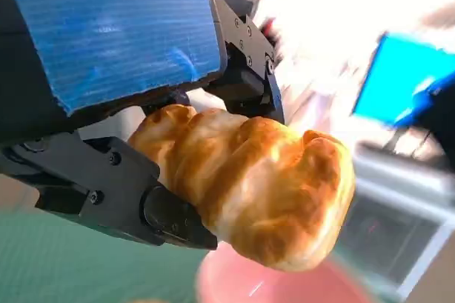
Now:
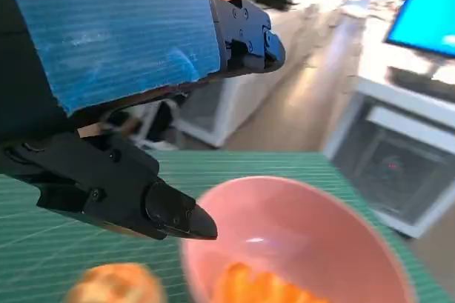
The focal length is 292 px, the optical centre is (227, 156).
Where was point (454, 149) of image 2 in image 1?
[423, 210]
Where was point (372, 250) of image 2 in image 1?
[352, 292]
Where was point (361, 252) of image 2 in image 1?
[344, 296]
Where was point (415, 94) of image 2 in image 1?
[382, 161]
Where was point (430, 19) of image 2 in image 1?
[384, 101]
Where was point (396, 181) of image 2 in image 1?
[377, 243]
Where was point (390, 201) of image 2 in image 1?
[374, 263]
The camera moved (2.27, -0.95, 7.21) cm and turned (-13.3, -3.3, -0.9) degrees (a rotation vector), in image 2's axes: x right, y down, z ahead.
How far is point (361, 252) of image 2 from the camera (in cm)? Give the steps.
Same point in image 1: (344, 296)
Lens distortion: small
Without the rotation = (344, 296) rotated by (13.3, 3.3, 0.9) degrees = (352, 224)
Disparity in y = 224 − 252 = -28 px
Pixels from centre = 224 − 156 = 68 px
Depth = (focal length × move down − pixels from centre × move ahead) / disparity = (292 × (-0.95) − 68 × 7.21) / (-28) = (-277.4 − 490.28) / (-28) = -767.68 / (-28) = 27.4 cm
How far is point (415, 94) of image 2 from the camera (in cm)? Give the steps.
Same point in image 1: (382, 161)
Lens distortion: small
Without the rotation = (382, 161) rotated by (13.3, 3.3, 0.9) degrees = (409, 94)
Disparity in x = 409 − 415 = -6 px, too small to triangulate
Depth by eye ≈ 93.0 cm
